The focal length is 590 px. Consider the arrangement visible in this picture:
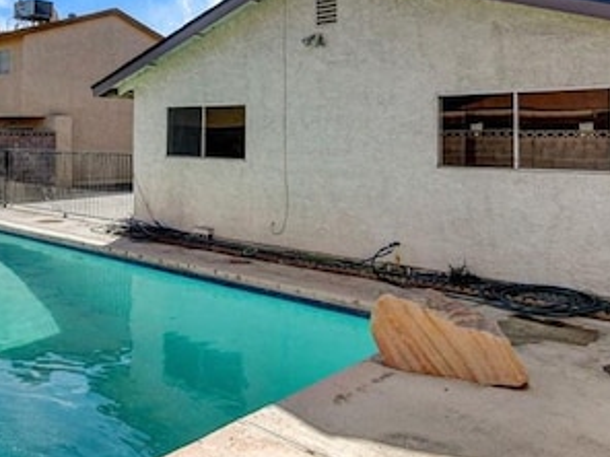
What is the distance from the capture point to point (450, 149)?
30.2 ft

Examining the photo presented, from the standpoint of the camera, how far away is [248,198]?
11.4m

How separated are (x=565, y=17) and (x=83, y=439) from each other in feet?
24.8

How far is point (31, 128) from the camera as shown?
22814 millimetres

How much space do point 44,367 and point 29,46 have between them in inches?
763

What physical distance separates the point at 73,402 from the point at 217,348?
6.86 ft

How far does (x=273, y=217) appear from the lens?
36.4ft

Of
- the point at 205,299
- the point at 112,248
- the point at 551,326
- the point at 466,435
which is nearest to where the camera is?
the point at 466,435

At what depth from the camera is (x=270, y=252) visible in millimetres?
10984

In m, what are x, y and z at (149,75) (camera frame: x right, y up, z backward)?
(-3.52, 3.45, -12.46)

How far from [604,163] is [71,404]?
7113 mm

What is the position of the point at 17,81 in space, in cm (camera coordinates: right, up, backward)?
(-1198, 609, -2229)

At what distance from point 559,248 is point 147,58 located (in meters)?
8.34

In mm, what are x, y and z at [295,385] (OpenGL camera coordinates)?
(-166, -1629, -6624)

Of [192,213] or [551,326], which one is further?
[192,213]

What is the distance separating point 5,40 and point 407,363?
2322cm

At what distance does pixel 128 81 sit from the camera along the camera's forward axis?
1277 cm

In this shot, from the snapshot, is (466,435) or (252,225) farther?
(252,225)

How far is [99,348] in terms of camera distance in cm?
742

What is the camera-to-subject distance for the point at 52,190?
17.8m

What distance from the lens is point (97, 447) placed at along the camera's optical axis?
511 centimetres

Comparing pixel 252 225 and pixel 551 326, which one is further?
pixel 252 225

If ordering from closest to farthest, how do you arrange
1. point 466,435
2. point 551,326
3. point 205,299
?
point 466,435
point 551,326
point 205,299
